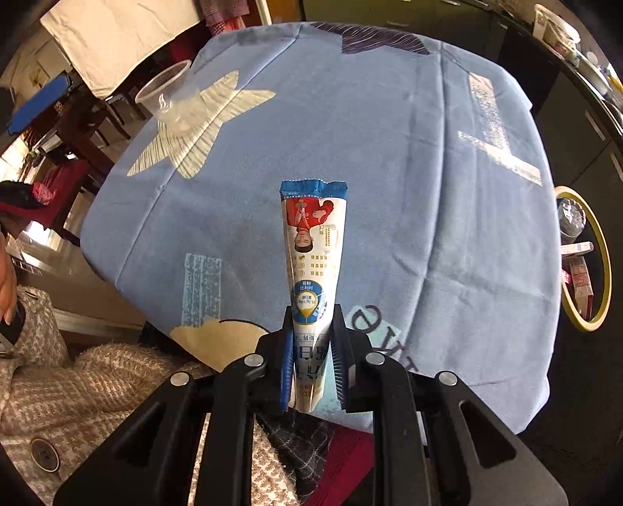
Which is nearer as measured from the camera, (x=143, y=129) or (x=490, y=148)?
(x=490, y=148)

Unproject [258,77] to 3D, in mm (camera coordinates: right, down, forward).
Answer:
(-77, -274, 285)

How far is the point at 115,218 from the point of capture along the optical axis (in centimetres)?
23.5

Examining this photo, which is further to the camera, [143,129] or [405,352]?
[143,129]

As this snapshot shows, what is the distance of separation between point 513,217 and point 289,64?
1.228 feet

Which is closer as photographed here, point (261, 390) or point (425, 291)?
point (261, 390)

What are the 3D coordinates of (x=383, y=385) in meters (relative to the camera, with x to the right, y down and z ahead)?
(0.023, 0.040, 0.065)

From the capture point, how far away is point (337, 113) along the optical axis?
0.23 m

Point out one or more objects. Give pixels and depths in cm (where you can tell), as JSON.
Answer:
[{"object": "tube", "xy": [313, 249], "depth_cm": 9.5}, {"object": "blue tablecloth", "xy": [389, 129], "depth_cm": 21.7}, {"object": "clear plastic cup", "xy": [171, 101]}]

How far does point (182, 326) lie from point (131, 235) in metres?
0.14

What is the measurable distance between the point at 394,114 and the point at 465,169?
100 millimetres

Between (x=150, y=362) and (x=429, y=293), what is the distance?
394 millimetres

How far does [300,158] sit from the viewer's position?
0.22 metres

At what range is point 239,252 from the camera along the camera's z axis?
0.633 feet

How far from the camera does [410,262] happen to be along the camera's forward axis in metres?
0.17

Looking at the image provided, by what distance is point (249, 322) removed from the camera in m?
0.17

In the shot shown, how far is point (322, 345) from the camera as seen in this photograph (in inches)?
4.05

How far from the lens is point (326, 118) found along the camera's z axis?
0.759ft
